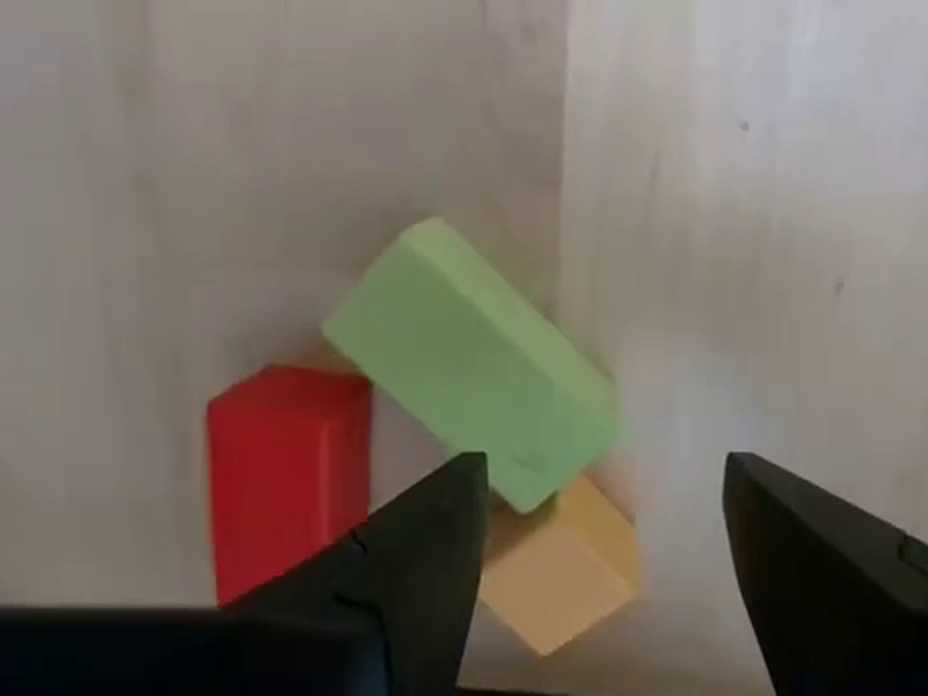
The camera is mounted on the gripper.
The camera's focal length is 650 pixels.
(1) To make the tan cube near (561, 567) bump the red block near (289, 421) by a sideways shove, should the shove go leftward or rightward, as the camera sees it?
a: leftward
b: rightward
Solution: a
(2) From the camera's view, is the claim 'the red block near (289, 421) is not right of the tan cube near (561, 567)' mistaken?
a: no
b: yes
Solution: a
